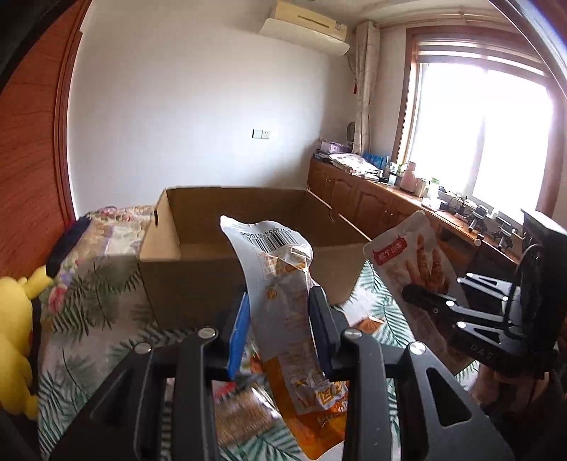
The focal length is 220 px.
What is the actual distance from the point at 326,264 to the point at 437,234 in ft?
3.787

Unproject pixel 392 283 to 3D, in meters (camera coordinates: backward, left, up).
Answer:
(-0.192, -0.110, -0.048)

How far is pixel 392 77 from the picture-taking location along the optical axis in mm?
1432

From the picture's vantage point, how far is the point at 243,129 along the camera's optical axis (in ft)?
5.921

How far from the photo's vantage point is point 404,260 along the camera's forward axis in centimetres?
19.3

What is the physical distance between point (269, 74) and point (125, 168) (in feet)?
5.089

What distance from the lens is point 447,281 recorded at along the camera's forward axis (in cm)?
16.5

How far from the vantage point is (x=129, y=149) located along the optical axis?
1.452 metres

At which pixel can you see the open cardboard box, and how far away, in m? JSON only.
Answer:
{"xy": [198, 273], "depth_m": 0.213}

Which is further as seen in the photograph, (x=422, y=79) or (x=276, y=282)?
(x=422, y=79)

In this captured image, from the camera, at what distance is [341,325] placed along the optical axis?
0.279 ft

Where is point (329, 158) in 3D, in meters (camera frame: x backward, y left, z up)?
(-1.959, -0.455, 0.735)

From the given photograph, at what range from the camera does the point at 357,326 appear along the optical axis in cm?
27.9

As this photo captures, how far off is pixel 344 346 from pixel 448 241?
4.397 ft

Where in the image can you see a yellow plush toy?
(13, 318)

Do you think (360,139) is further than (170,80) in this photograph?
Yes

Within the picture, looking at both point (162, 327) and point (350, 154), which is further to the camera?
point (350, 154)

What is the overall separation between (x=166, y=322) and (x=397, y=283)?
27.4cm

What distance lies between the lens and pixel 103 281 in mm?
281
